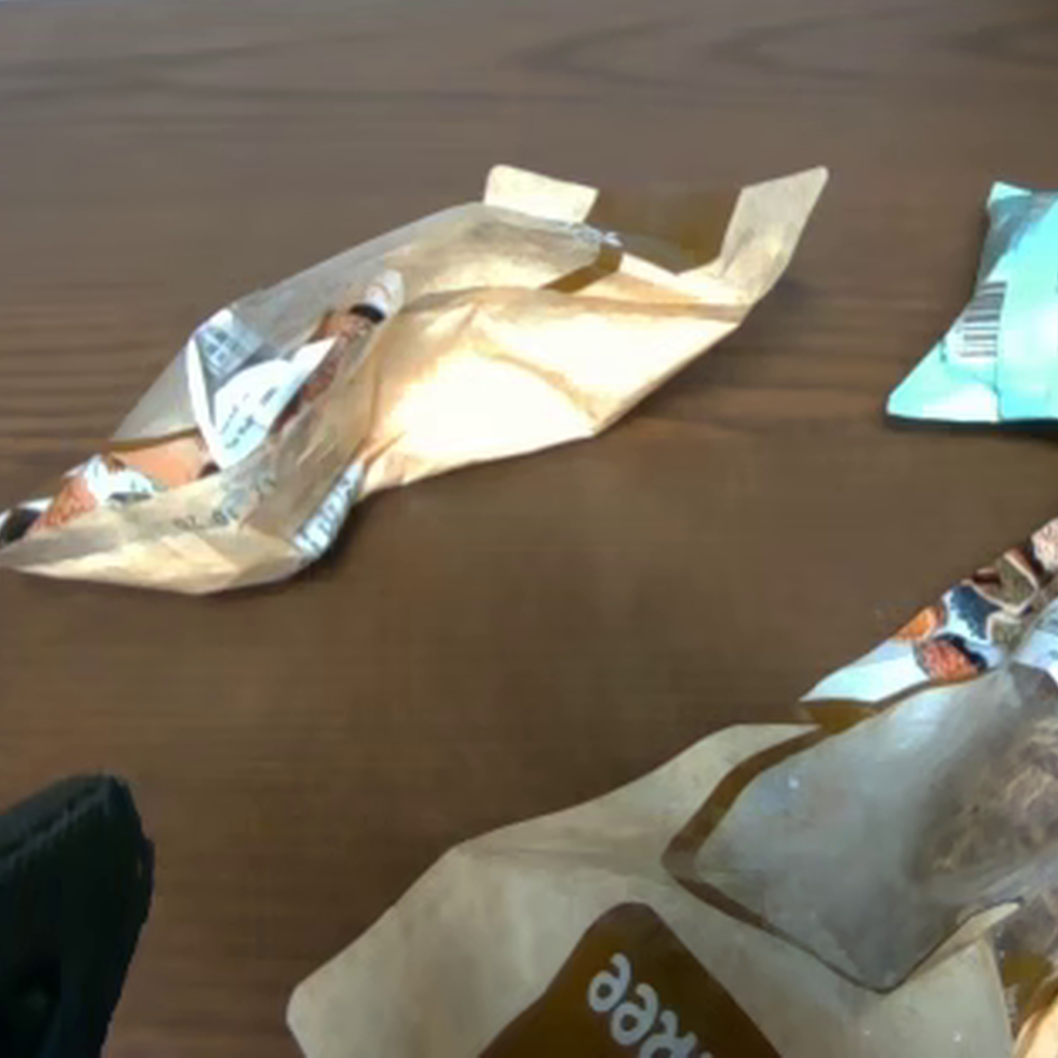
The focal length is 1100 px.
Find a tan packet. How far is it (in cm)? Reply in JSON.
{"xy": [456, 348], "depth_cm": 28.8}
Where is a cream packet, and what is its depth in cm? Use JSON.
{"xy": [611, 928], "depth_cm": 19.0}
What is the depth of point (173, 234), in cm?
40.2
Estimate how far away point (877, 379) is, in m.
0.334
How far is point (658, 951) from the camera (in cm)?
18.4
